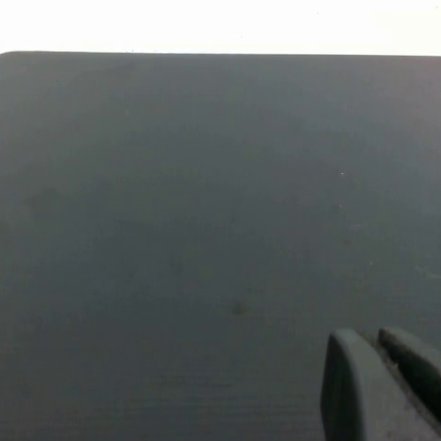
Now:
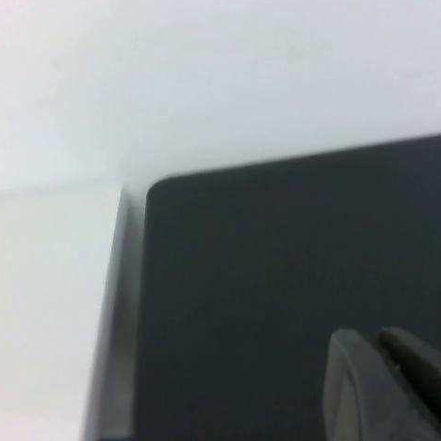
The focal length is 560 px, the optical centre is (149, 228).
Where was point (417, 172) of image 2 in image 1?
[284, 77]
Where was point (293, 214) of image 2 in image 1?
[146, 95]
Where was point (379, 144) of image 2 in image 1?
[249, 50]
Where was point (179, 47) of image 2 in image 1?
out of view
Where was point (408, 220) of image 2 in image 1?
[269, 114]
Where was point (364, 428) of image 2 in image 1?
on the gripper
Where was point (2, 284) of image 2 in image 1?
out of view
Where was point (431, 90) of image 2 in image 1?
out of view
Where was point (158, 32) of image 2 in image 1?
out of view
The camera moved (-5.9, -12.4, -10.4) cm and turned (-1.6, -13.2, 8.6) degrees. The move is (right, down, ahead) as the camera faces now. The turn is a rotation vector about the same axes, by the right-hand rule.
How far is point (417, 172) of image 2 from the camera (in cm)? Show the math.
Match in image 1: (284, 77)
Lens distortion: small
Without the rotation = (284, 77) rotated by (1.6, 13.2, -8.6) degrees = (404, 16)
Shift in y = 16 - 172 = -156 px
Pixels from centre = 16 - 228 = -212 px
Depth = (focal length * move down - pixels from centre * move ahead) / shift = (560 * (-12.4) - (-212) * (-10.4)) / (-156) = (-6944 - 2204.8) / (-156) = -9148.8 / (-156) = 58.6 cm
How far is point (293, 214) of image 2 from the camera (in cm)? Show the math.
Match in image 1: (146, 95)
Lens distortion: small
Without the rotation = (146, 95) rotated by (1.6, 13.2, -8.6) degrees = (255, 67)
Shift in y = 67 - 214 = -147 px
Pixels from centre = 67 - 228 = -161 px
Depth = (focal length * move down - pixels from centre * move ahead) / shift = (560 * (-12.4) - (-161) * (-10.4)) / (-147) = (-6944 - 1674.4) / (-147) = -8618.4 / (-147) = 58.6 cm
